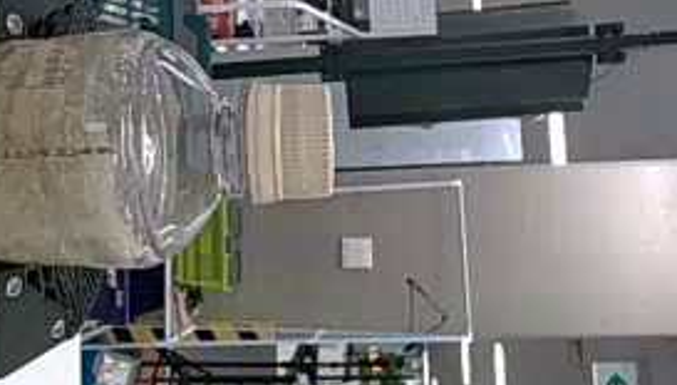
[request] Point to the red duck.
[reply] no red duck visible
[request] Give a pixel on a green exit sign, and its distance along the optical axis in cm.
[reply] (618, 383), 319cm
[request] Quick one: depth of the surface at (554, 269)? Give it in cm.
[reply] 227cm
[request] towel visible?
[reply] nope
